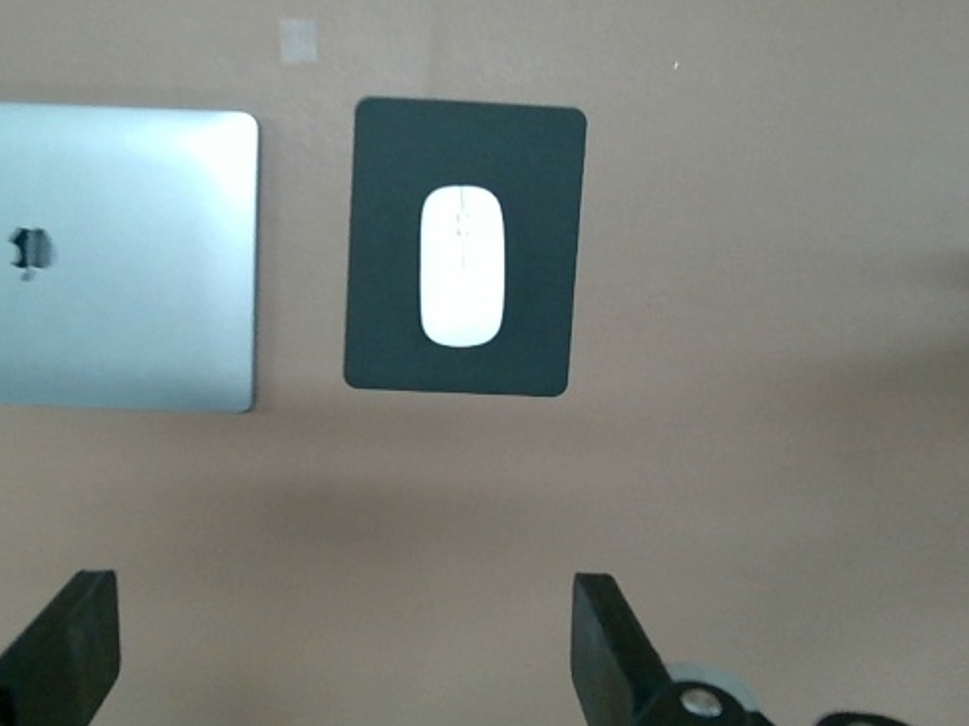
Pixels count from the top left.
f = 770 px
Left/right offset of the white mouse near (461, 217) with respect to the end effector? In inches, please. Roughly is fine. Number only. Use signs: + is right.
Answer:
2
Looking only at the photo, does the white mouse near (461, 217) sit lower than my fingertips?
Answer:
nope
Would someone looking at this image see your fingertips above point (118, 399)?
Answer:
nope
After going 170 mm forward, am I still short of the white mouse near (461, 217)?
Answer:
yep
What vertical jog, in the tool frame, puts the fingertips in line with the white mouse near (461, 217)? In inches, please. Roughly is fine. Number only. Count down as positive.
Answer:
-3
